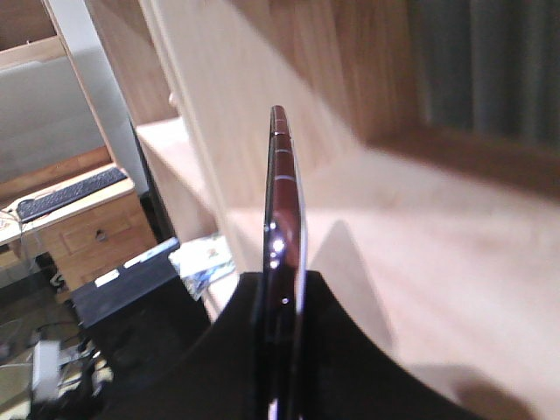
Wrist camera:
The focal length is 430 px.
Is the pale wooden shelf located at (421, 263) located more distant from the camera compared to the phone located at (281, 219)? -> Yes
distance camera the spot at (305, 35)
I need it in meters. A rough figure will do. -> 0.49 meters
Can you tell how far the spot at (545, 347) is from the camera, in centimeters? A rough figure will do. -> 24 centimeters
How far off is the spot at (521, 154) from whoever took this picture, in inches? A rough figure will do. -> 18 inches
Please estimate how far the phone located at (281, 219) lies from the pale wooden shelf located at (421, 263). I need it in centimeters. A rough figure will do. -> 26 centimeters
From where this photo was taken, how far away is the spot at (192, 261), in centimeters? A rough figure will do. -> 105 centimeters
